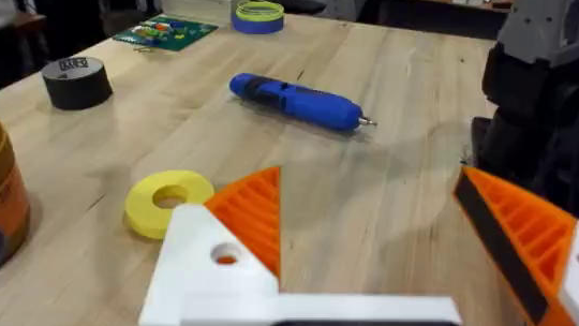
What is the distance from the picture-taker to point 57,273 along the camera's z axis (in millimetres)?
336

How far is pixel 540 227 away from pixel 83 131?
521 millimetres

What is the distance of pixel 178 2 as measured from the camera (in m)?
0.921

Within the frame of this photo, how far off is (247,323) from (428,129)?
1.670 feet

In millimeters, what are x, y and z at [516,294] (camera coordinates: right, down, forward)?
(101, 59, 179)

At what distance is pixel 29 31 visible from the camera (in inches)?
56.04

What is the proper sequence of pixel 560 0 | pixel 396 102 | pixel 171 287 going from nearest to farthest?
1. pixel 171 287
2. pixel 560 0
3. pixel 396 102

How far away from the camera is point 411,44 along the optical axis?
33.10 inches

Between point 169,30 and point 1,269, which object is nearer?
point 1,269

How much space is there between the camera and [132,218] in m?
0.373

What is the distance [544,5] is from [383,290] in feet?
0.930

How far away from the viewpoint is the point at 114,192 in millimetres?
423

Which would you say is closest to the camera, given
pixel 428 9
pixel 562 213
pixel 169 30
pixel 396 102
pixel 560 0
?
pixel 562 213

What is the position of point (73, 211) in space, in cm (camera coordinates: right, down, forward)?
(-22.3, 5.0, 39.6)

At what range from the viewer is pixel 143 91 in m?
0.614

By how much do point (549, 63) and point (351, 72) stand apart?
374mm

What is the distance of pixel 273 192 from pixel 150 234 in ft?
0.790

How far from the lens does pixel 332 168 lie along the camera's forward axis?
475mm

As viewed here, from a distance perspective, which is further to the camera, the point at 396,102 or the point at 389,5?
the point at 389,5

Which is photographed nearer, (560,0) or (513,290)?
(513,290)

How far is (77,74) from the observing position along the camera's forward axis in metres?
0.556

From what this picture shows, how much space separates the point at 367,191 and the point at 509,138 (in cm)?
16.4

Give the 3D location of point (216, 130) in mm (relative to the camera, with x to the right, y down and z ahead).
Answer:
(-101, -45, 533)
